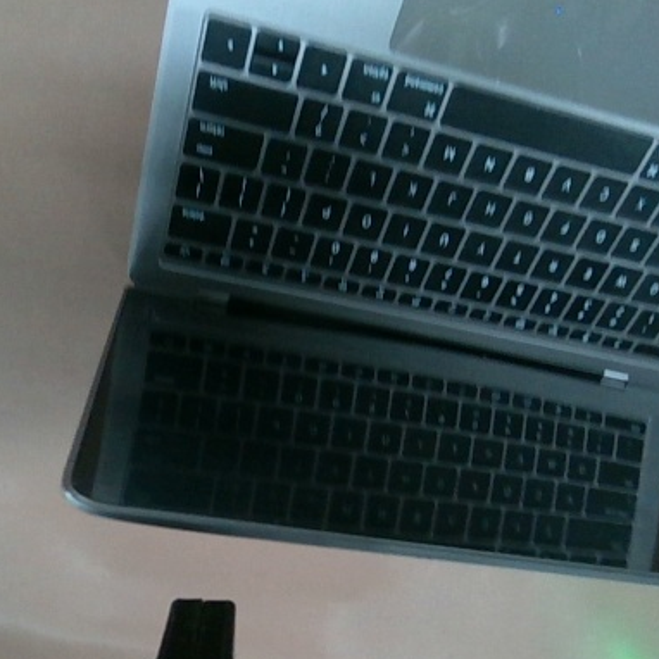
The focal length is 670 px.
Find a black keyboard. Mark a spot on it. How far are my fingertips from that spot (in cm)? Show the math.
Where the fingertips would meet: at (201, 639), depth ~ 16.4 cm
Black keyboard: at (344, 173), depth ~ 28.4 cm
Ahead = object depth - fingertip depth = 28.4 - 16.4 = 12.0 cm
Right of the fingertips ~ 5.3 cm
Down from the fingertips ~ -15.3 cm
Total distance = sqrt(ahead**2 + right**2 + down**2) = sqrt(12.0**2 + 5.3**2 + (-15.3)**2) = 20.2 cm
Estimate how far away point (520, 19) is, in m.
0.252
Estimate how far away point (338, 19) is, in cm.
24.9
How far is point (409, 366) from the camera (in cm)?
29.8
